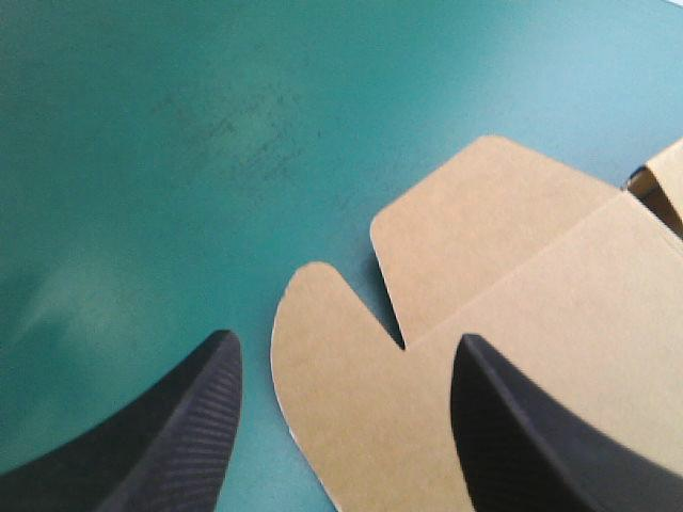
Does the notch at (x=400, y=339) lie on the left-hand or right-hand side of the gripper?

right

How far past the fingertips, in the pointing direction, is the notch at (x=400, y=339) in centimetres? Number only.

24.7

